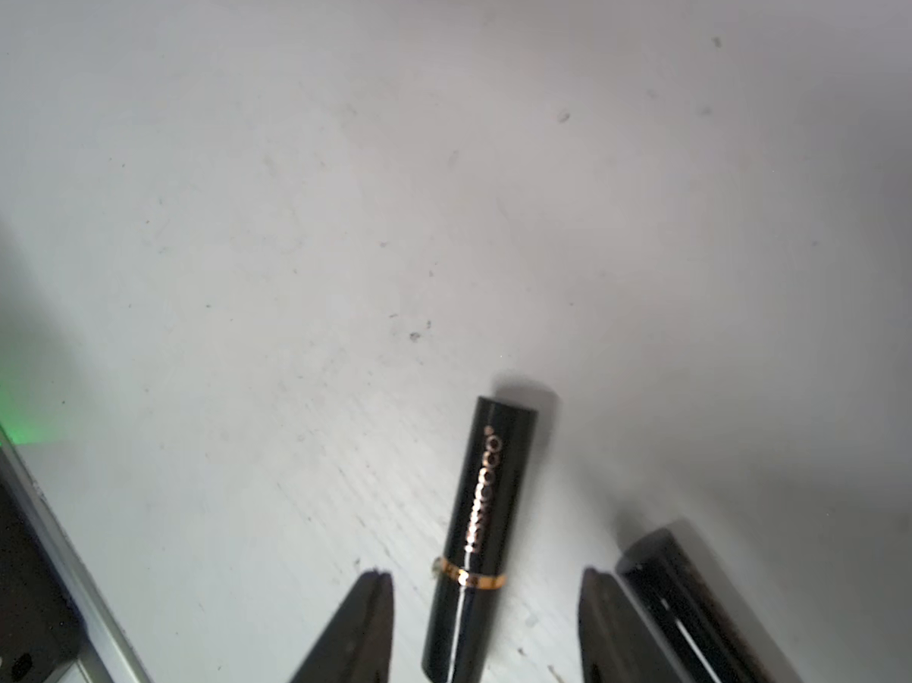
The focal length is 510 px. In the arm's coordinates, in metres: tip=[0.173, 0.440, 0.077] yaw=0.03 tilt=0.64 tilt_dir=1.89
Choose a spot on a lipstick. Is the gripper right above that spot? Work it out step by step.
Lipstick: pixel (474, 556)
Going straight down, the gripper lands at: (522, 517)
Gap right in the picture ≈ -0.013 m
Gap up in the picture ≈ -0.010 m
Picture right, in the arm's axes = (cos(yaw), sin(yaw)) = (cos(0.03), sin(0.03)) = (1.000, 0.030)
Picture up, in the arm's axes = (-sin(yaw), cos(yaw)) = (-0.030, 1.000)
Move = gap right × picture right + gap up × picture up = -0.013 × (1.000, 0.030) + (-0.010) × (-0.030, 1.000) = (-0.013, -0.010) m
New position = tip + move = (0.173, 0.440) + (-0.013, -0.010) = (0.160, 0.430) m
Length of the move = √((-0.013)² + (-0.010)²) = 0.016 m
Lined up (within 0.02 m)? 0.016 < 0.02, so yes
